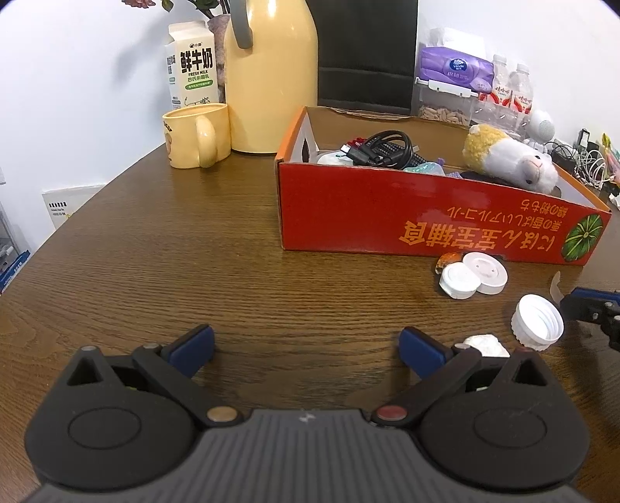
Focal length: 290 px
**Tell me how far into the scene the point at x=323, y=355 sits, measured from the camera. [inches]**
5.8 inches

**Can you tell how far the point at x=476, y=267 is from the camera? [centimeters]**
18.9 centimeters

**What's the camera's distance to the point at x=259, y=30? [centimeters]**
27.6 centimeters

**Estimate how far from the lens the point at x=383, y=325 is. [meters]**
0.163 meters

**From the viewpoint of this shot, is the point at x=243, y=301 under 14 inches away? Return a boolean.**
True

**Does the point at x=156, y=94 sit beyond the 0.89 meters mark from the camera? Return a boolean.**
False

